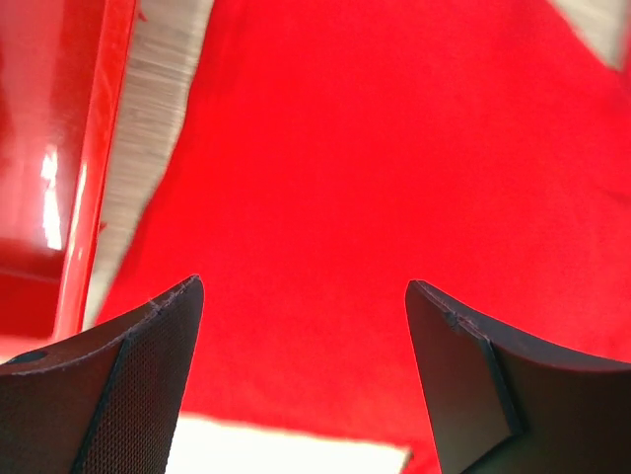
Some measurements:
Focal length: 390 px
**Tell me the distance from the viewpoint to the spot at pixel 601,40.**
approximately 34.8 centimetres

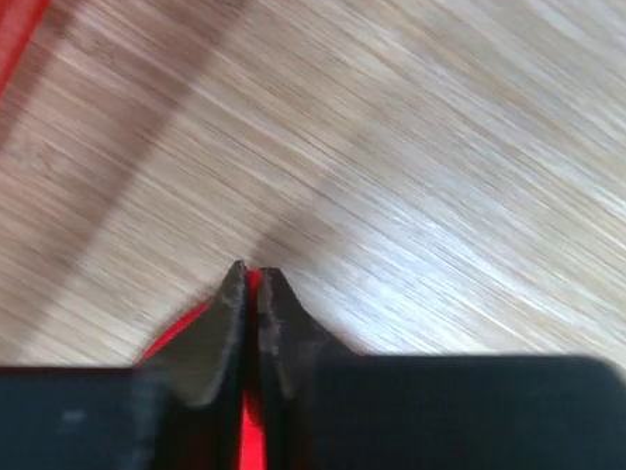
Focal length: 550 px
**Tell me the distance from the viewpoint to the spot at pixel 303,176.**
approximately 15.0 centimetres

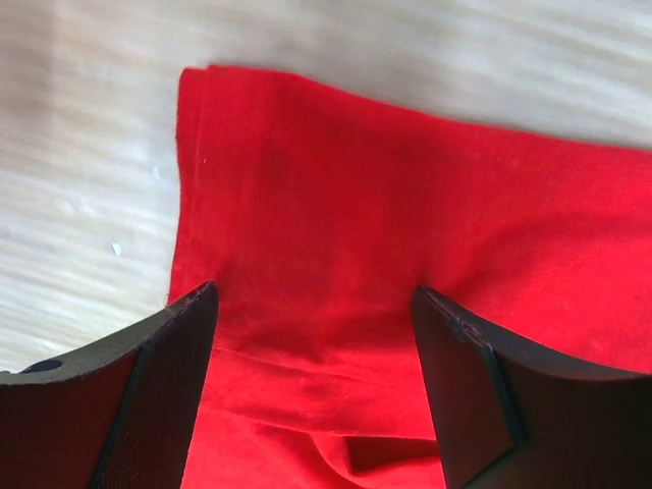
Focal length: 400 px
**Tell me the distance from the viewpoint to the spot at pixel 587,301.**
approximately 14.5 centimetres

